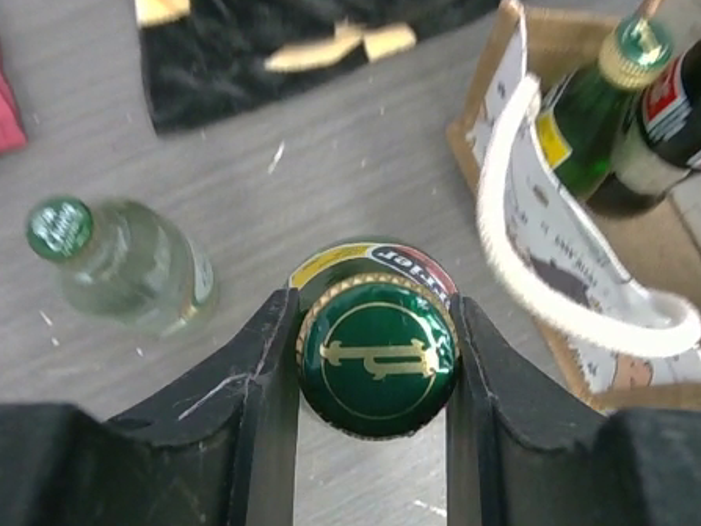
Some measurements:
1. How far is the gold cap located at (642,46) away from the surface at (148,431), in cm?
25.3 centimetres
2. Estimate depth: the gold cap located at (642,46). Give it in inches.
9.7 inches
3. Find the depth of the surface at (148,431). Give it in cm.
6.9 centimetres
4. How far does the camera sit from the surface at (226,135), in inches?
17.4 inches
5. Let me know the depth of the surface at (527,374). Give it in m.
0.095 metres
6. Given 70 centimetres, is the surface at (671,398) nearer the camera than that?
yes
